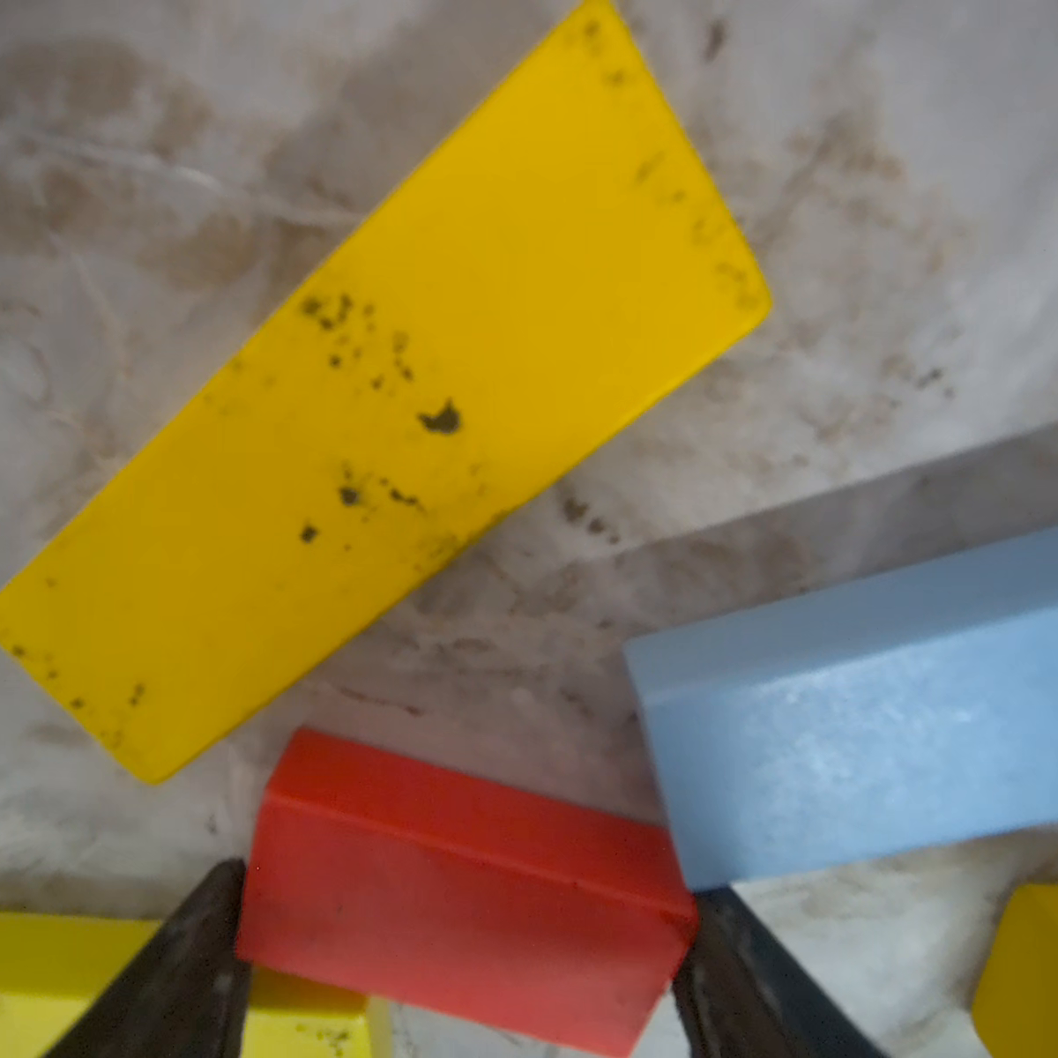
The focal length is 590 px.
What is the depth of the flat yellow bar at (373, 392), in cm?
5.8
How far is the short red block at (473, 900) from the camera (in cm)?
7.8
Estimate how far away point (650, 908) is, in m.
0.08
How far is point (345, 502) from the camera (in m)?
0.07
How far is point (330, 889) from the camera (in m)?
0.08
